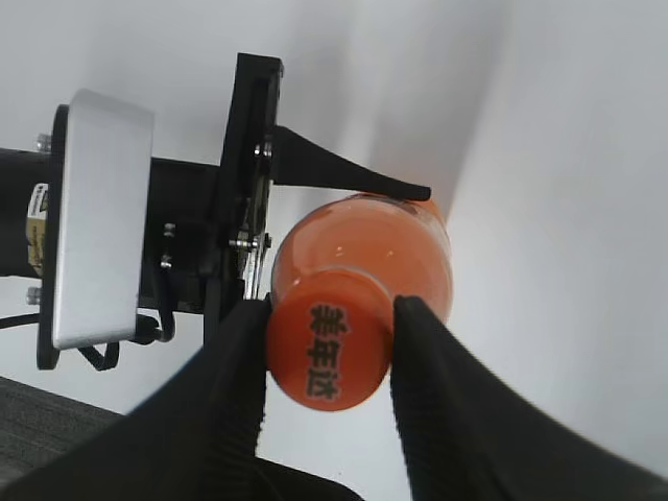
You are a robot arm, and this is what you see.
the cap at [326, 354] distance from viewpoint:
0.115m
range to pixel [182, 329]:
0.396m
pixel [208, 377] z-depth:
0.085m
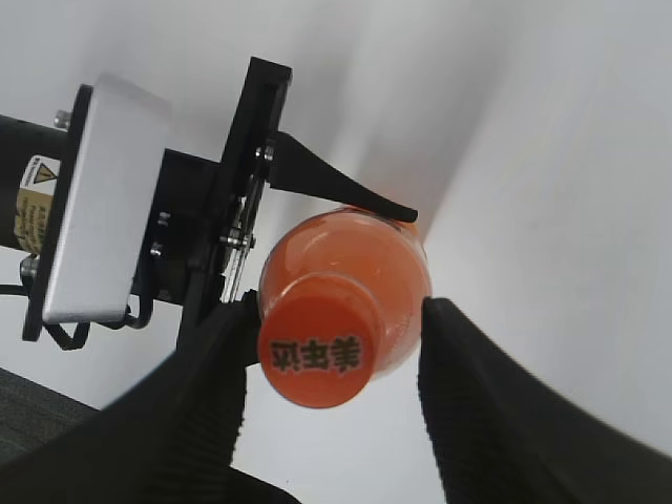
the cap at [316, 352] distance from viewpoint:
0.124m
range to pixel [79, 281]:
0.153m
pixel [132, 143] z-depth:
0.152m
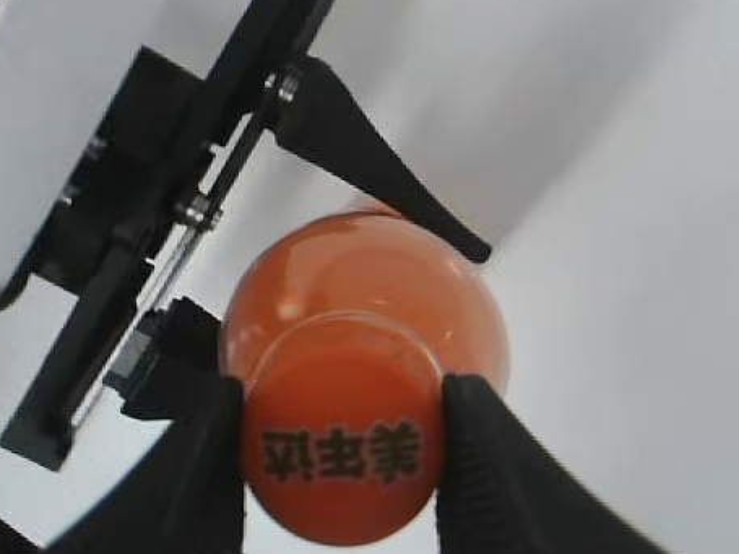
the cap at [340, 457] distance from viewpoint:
0.111m
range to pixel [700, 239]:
0.338m
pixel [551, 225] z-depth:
0.342m
